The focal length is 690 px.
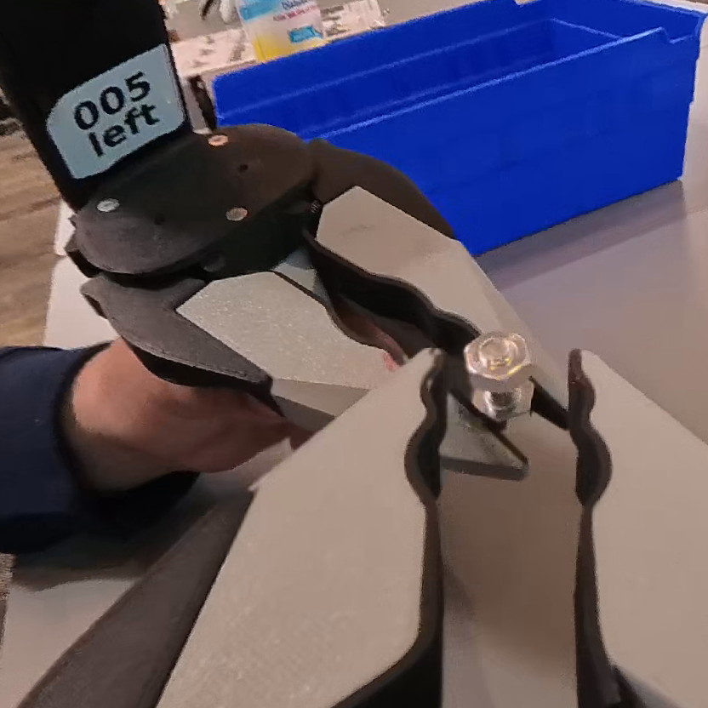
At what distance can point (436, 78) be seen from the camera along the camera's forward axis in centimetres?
58.3

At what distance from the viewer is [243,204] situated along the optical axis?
0.710 ft

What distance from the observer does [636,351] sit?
0.324 m

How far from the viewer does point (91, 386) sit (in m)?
0.307

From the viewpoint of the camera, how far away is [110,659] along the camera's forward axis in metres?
0.076

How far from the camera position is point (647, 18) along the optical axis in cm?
45.5

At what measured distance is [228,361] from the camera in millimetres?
182

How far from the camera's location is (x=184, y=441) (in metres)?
0.287
